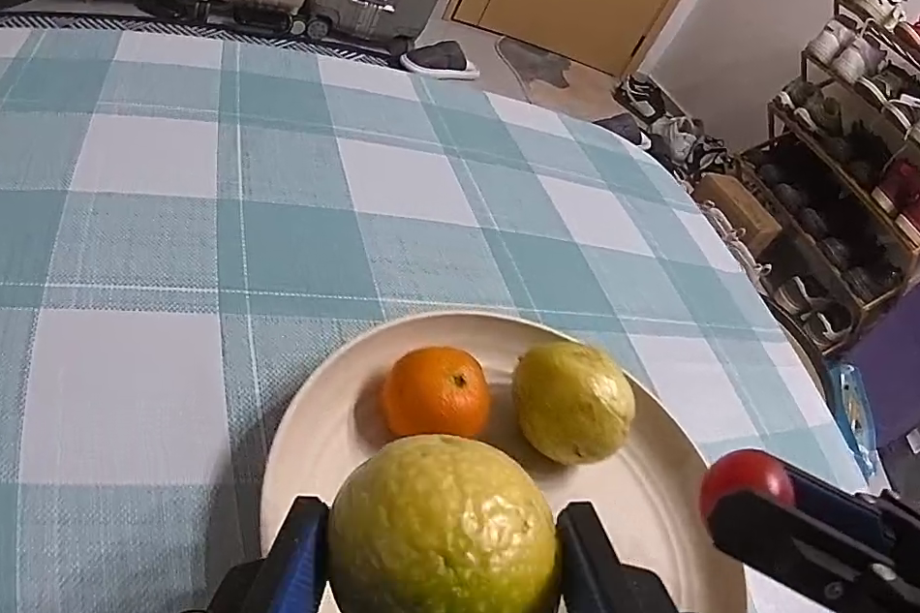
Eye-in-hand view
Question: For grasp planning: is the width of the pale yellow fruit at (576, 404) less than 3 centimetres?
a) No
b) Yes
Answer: a

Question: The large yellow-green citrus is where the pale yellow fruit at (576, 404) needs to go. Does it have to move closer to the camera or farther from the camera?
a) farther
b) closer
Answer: b

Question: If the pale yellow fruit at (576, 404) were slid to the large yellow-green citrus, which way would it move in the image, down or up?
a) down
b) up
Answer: a

